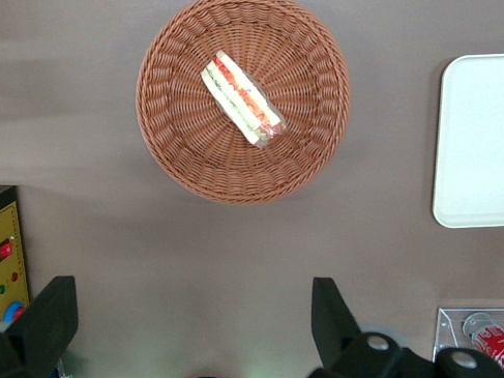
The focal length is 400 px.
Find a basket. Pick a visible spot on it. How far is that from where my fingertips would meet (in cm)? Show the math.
Where the fingertips would meet: at (197, 283), depth: about 16.3 cm
Basket: at (173, 138), depth: about 60.0 cm
Ahead = object depth - fingertip depth = 60.0 - 16.3 = 43.7 cm
Right of the fingertips: about -6.9 cm
Down from the fingertips: about -7.7 cm
Straight-line distance = sqrt(ahead^2 + right^2 + down^2) = sqrt(43.7^2 + (-6.9)^2 + (-7.7)^2) = 44.9 cm
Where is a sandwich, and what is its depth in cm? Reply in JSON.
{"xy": [244, 98], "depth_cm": 50.4}
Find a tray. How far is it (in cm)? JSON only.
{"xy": [500, 138], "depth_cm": 60.4}
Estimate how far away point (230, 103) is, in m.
0.511
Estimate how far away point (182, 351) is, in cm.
70.8
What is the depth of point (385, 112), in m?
0.604
